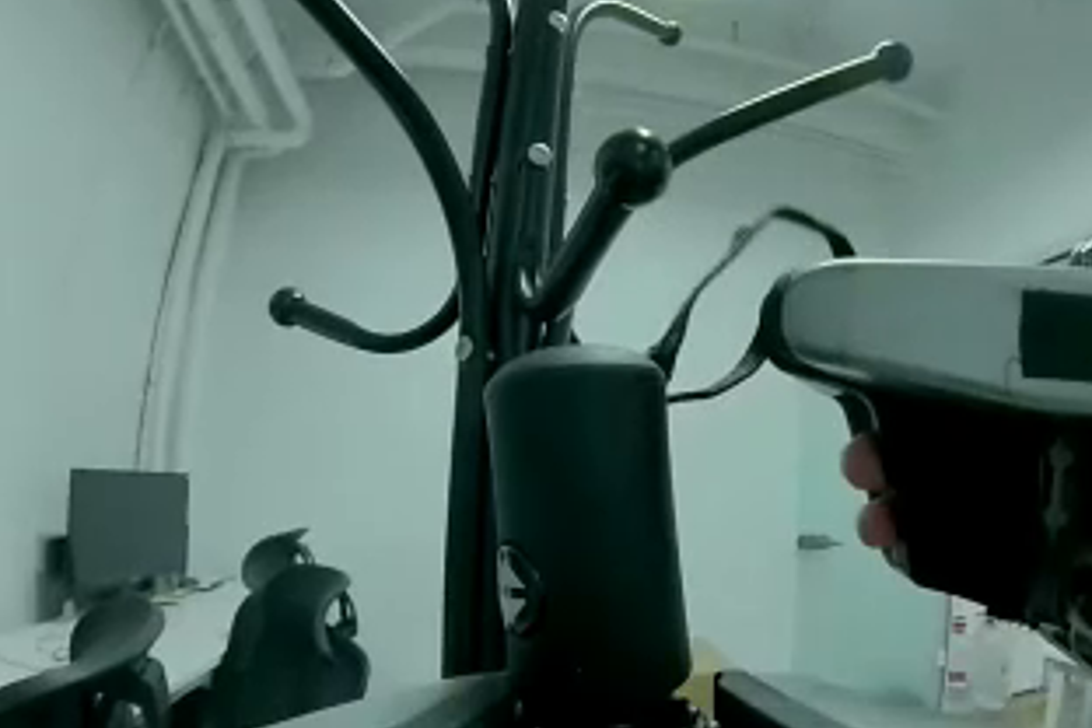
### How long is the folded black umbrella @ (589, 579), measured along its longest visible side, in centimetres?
6.3 cm

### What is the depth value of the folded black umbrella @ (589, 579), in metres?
0.087 m

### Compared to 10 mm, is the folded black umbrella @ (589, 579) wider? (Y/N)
Y

